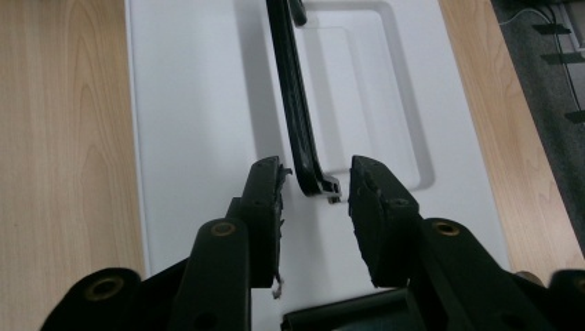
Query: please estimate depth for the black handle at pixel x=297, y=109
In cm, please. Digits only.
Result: 13.8
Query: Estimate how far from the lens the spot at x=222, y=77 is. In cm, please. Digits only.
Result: 14.7
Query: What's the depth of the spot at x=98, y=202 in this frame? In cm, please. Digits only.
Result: 26.0
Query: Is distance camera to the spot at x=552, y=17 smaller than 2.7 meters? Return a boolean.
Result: True
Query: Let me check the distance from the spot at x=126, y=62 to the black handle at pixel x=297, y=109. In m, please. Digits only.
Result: 0.234
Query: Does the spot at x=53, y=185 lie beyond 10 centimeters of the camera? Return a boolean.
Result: True
